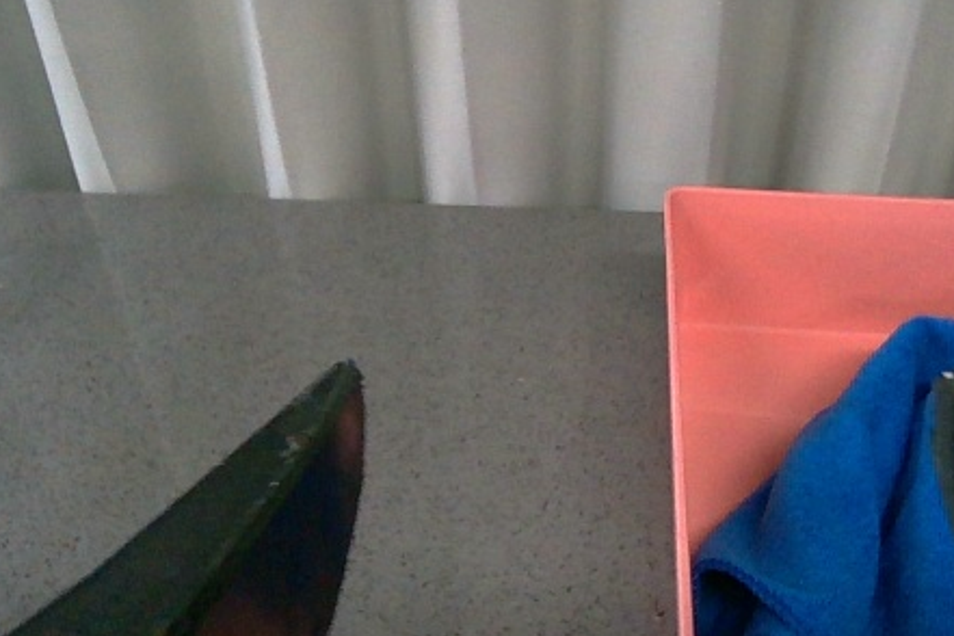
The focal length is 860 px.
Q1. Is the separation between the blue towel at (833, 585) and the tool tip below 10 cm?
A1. nope

